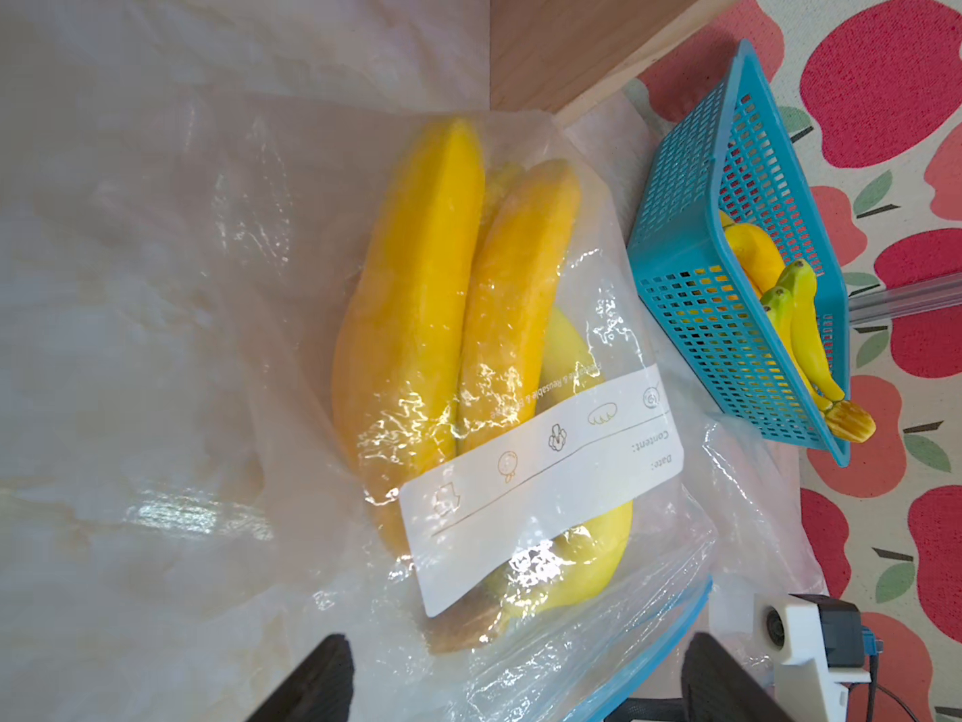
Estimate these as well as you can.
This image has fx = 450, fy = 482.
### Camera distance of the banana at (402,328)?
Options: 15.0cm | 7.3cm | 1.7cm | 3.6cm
15.0cm

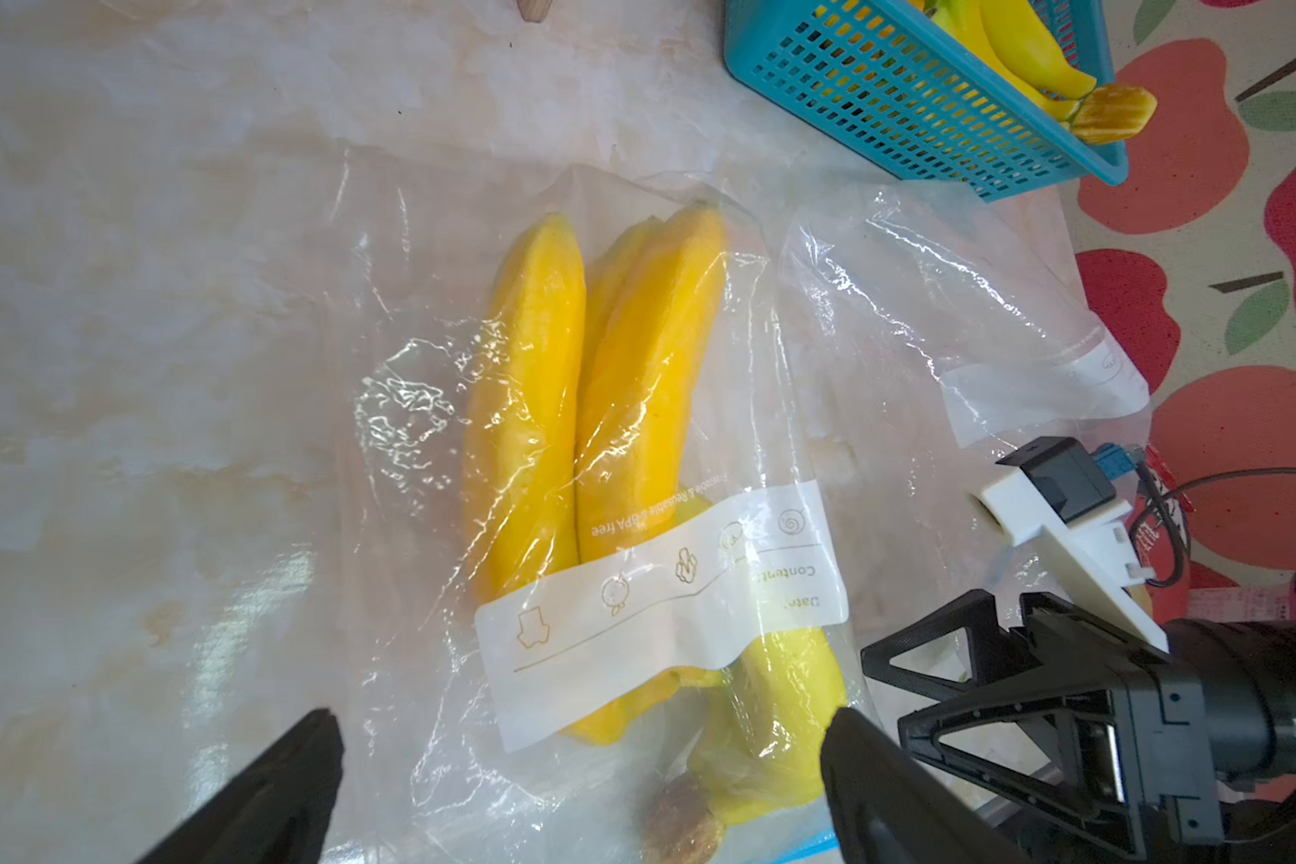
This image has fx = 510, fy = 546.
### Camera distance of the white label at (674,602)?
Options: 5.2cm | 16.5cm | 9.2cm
16.5cm

